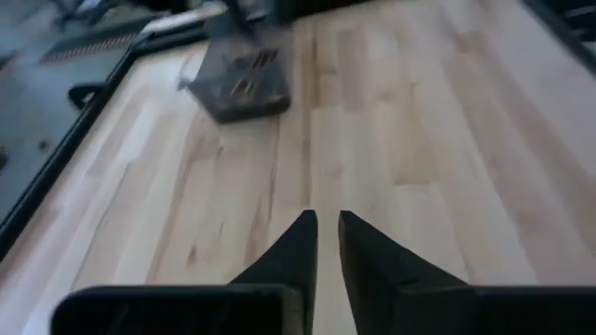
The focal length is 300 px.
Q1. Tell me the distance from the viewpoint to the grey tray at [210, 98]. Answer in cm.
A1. 39.8 centimeters

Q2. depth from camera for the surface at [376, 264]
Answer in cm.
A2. 6.7 centimeters

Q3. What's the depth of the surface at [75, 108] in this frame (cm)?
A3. 57.6 centimeters

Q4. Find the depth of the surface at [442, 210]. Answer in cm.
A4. 27.8 centimeters

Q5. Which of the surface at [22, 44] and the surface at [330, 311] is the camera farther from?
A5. The surface at [22, 44]

